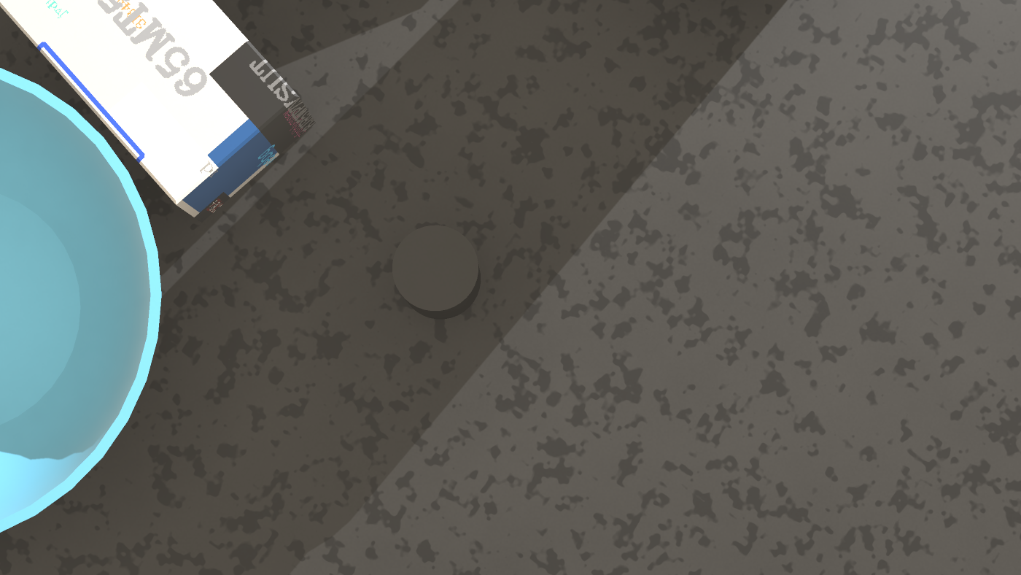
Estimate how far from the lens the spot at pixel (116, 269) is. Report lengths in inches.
18.5 inches
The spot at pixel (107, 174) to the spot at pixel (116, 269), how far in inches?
1.2 inches
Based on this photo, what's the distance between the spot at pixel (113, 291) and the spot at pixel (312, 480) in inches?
3.1 inches
